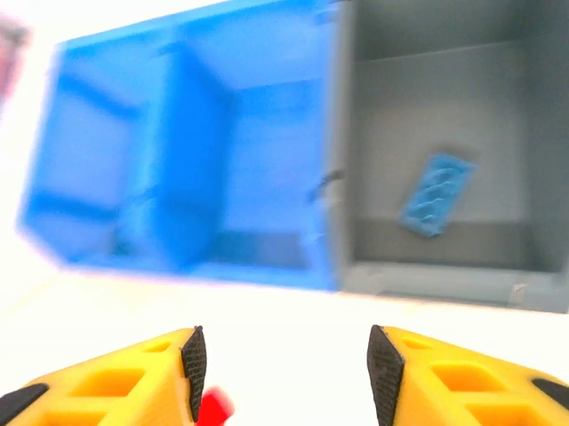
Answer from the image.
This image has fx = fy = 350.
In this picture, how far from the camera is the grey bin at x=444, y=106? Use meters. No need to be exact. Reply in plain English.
The grey bin at x=444, y=106 sits about 0.32 metres away.
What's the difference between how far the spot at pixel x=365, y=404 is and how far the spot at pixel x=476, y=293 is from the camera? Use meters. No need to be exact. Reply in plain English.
Roughly 0.06 metres farther from the camera.
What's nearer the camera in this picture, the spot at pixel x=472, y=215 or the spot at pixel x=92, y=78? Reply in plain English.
The spot at pixel x=472, y=215 is closest.
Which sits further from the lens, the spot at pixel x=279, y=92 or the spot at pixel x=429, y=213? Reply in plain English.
The spot at pixel x=279, y=92, it's more distant.
